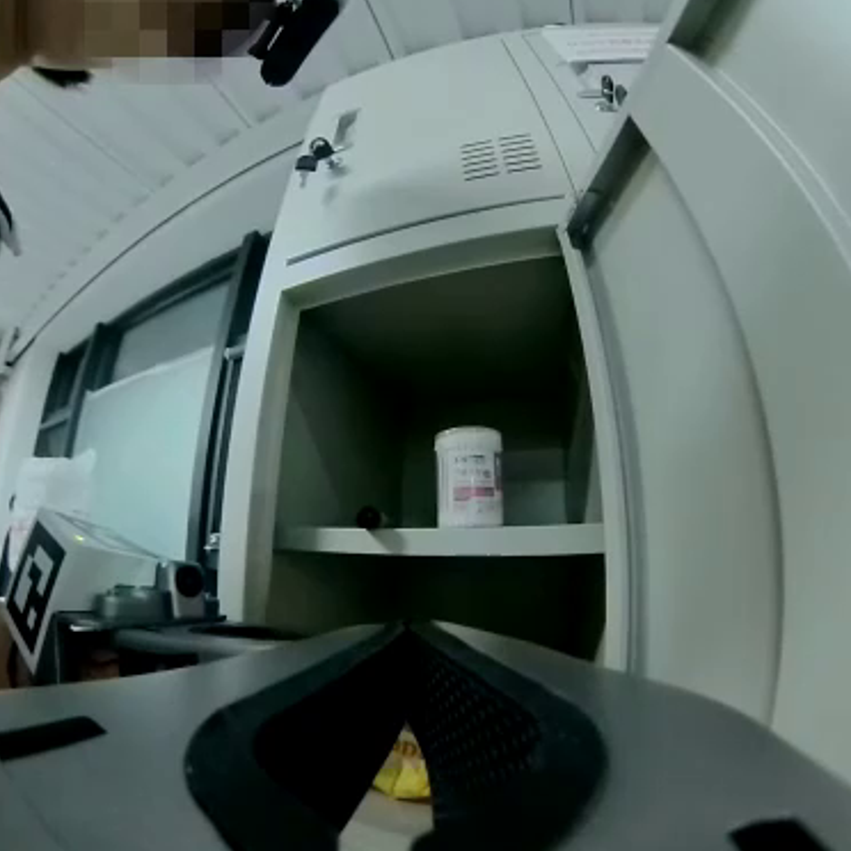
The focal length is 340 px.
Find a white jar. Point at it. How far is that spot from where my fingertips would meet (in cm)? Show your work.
Where the fingertips would meet: pixel (392, 611), depth ≈ 10.7 cm
White jar: pixel (470, 454), depth ≈ 25.6 cm
Forward = object depth - fingertip depth = 25.6 - 10.7 = 14.9 cm
Right of the fingertips ≈ 4.9 cm
Down from the fingertips ≈ -4.9 cm
Distance = √(forward² + right² + down²) = √(14.9² + 4.9² + (-4.9)²) = 16.4 cm
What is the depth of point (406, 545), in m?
0.255
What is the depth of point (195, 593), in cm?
15.9
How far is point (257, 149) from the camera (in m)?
1.091
